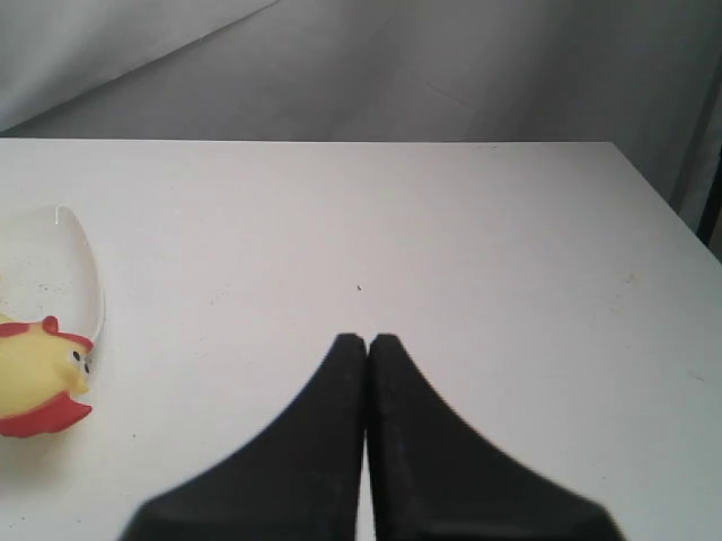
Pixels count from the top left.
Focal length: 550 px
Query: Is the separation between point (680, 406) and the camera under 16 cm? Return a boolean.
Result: false
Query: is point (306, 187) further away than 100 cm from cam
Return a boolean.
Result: false
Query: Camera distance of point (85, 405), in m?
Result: 0.31 m
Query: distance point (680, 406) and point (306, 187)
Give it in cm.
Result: 37 cm
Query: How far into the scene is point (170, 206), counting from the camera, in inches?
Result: 21 in
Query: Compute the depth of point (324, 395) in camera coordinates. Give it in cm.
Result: 9 cm
